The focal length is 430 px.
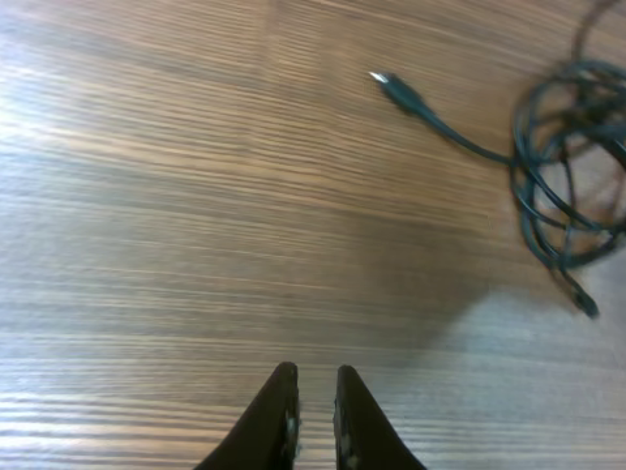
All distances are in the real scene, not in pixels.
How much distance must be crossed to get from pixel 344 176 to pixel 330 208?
0.019m

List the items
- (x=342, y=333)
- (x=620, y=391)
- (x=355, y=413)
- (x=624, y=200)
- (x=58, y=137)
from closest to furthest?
(x=355, y=413) → (x=58, y=137) → (x=342, y=333) → (x=624, y=200) → (x=620, y=391)

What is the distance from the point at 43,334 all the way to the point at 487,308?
0.254 meters

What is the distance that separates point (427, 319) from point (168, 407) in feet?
0.519

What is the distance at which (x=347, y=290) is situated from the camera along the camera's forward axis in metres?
0.246

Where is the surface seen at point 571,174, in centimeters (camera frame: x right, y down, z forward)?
(17.2, -4.0, 27.5)

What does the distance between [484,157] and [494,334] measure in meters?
0.116

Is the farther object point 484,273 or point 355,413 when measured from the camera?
point 484,273

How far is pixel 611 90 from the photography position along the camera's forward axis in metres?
0.274

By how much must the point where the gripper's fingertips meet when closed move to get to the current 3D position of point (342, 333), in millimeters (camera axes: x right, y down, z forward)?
(16, 24, 154)

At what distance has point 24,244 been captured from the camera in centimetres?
20.2

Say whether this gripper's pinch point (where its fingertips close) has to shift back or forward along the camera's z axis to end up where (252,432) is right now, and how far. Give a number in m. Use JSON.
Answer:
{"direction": "back", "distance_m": 0.032}

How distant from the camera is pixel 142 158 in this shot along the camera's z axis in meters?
0.210

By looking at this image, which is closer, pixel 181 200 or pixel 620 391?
pixel 181 200

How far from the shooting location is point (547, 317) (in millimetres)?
286

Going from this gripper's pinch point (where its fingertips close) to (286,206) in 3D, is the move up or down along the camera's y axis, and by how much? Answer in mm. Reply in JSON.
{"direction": "up", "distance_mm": 49}

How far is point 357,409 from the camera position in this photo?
7.1 centimetres

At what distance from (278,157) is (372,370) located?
139 mm

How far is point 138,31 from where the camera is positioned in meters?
0.202

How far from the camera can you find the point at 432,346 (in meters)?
0.266

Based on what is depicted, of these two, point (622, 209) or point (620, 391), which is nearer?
point (622, 209)

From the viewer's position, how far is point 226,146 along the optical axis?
21.9 cm

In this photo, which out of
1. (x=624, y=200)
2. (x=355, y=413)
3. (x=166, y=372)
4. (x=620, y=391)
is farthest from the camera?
(x=620, y=391)

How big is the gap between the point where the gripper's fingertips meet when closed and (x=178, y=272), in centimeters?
14.6

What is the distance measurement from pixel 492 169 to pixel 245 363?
0.618 feet

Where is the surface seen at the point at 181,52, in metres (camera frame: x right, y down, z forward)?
(-0.064, -0.089, 0.208)

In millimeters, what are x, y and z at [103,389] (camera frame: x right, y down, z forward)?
(-109, 80, 220)
